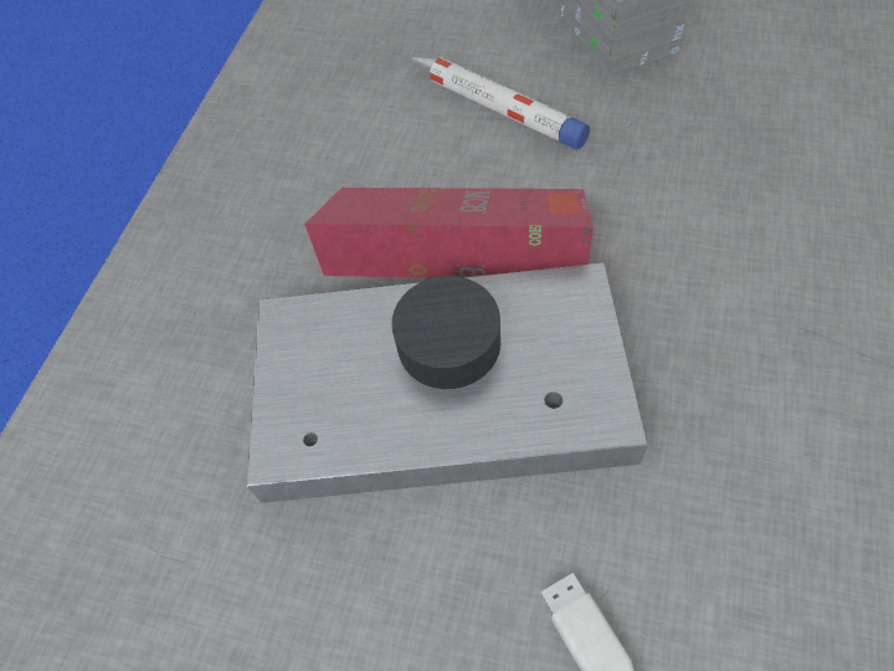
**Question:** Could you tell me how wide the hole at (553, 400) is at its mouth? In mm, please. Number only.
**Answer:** 8

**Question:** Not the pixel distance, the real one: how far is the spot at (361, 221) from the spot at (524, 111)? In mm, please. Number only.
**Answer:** 124

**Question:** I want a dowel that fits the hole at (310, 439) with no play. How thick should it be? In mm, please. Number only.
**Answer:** 6

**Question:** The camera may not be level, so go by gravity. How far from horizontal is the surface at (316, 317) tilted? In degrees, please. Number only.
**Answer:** 0

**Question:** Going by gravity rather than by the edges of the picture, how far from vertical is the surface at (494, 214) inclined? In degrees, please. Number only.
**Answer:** 56

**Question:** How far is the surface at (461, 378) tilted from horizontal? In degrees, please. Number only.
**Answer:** 90

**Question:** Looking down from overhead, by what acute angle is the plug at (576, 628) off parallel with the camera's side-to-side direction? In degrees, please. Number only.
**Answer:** 62

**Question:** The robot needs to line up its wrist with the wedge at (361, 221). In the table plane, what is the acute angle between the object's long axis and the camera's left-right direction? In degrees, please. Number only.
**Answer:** 5

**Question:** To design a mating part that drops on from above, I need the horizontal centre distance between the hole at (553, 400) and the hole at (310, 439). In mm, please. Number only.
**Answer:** 99

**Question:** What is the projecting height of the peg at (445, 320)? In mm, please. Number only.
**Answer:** 18

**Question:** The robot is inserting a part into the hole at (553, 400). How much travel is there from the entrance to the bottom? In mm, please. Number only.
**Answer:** 10

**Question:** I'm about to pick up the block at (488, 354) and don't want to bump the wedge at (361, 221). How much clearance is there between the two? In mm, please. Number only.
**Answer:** 5

